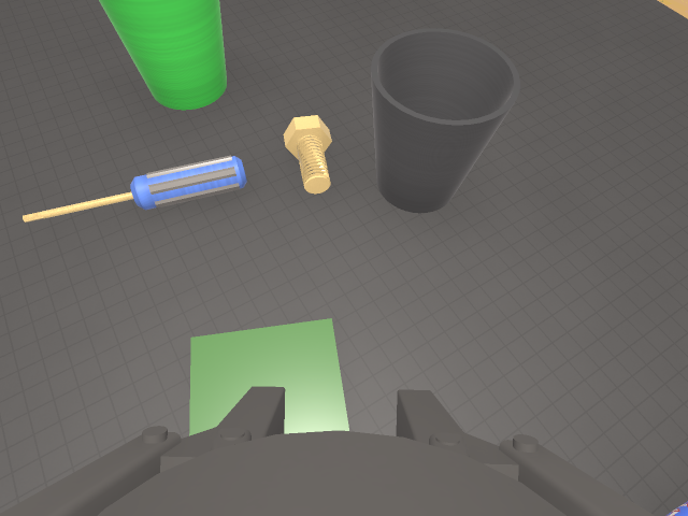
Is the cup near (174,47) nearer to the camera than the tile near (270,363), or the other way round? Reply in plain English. The tile, I think.
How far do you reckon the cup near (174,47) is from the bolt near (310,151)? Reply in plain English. Around 98 mm, point to point.
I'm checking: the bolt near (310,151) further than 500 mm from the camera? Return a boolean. false
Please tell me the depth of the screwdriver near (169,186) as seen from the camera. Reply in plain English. I'd estimate 240 mm.
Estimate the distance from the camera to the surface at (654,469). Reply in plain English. 193 mm or so.
